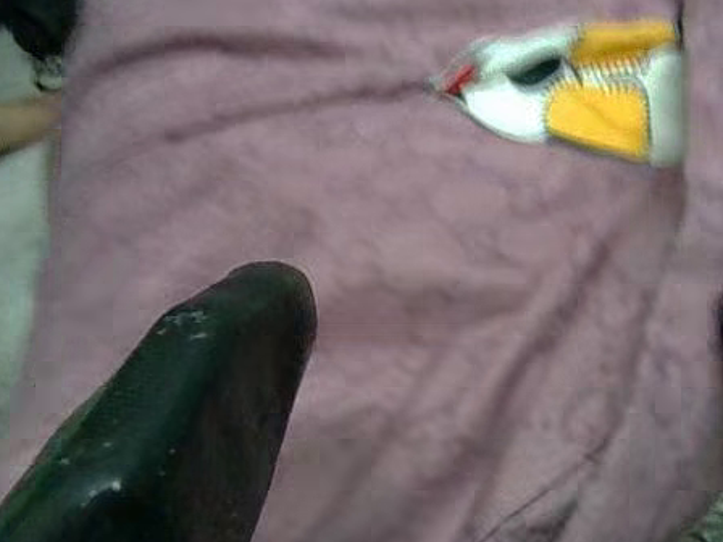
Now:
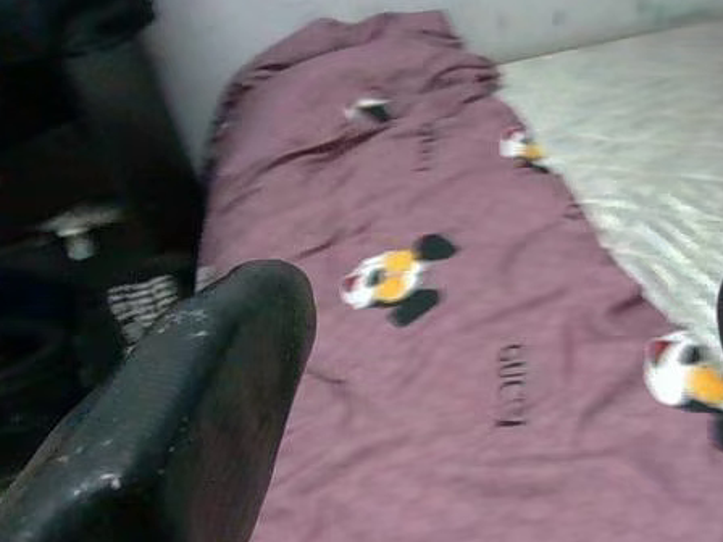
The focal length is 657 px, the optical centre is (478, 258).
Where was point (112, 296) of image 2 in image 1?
out of view
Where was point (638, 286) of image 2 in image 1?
out of view
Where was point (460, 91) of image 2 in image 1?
out of view
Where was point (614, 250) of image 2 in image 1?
out of view
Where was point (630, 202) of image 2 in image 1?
out of view
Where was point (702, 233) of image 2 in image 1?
out of view
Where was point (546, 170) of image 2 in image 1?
out of view
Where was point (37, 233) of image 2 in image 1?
out of view
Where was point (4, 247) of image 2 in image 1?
out of view
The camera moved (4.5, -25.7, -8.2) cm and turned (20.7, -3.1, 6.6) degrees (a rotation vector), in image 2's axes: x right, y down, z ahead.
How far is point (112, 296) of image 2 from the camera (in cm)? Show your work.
In image 1: out of view, so can't triangulate
Depth by eye ≈ 98.3 cm
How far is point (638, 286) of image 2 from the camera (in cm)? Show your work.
In image 1: out of view, so can't triangulate
Depth by eye ≈ 63.0 cm
